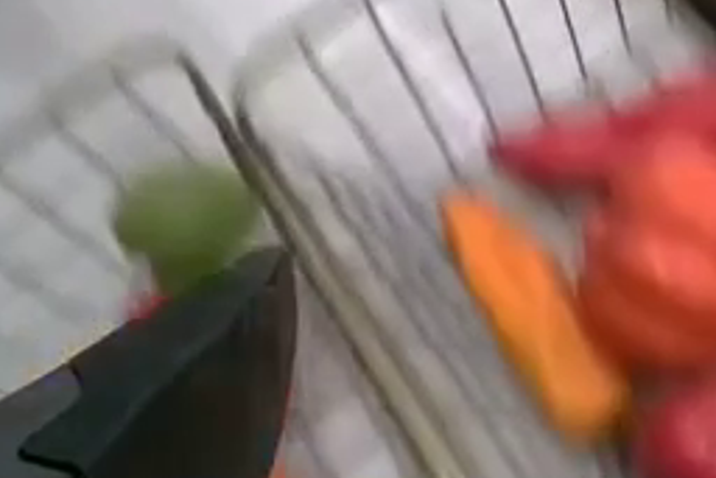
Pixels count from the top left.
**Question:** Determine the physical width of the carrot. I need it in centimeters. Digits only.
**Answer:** 3.4

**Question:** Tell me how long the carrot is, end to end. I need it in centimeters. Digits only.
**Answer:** 11.5

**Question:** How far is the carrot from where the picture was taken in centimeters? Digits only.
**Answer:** 36.9

